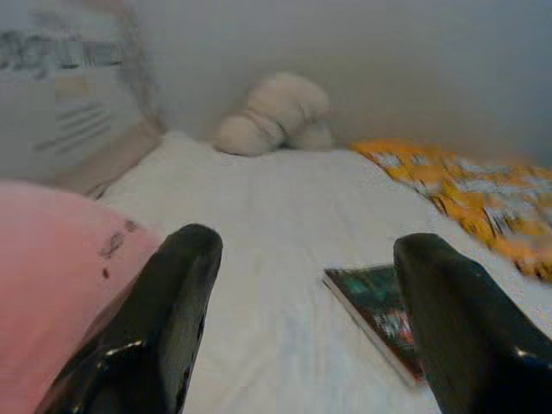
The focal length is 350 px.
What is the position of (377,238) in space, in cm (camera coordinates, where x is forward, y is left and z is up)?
(67.3, -18.4, -5.5)

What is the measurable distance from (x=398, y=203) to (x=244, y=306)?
537 mm

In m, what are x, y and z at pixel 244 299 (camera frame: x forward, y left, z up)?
(0.466, 0.048, -0.119)

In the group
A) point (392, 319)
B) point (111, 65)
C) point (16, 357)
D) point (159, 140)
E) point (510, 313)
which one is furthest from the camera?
point (159, 140)

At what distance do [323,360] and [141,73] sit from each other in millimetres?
1123

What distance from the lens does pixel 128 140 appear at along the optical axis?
1.006 metres

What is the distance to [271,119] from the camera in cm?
118.6

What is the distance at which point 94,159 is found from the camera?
813 mm

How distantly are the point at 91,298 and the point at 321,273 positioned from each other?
0.324 meters

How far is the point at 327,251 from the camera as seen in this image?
1.993ft

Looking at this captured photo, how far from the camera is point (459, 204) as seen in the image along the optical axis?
0.861 metres

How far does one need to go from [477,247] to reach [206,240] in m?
0.698

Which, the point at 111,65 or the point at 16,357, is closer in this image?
the point at 16,357

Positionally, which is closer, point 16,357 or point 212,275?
point 212,275

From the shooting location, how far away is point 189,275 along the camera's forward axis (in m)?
0.076

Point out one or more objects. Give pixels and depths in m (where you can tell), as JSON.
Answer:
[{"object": "book", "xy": [379, 316], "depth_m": 0.444}, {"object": "white plush toy", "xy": [276, 112]}]

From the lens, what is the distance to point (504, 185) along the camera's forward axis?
1.065m

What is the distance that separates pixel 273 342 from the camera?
0.400 m
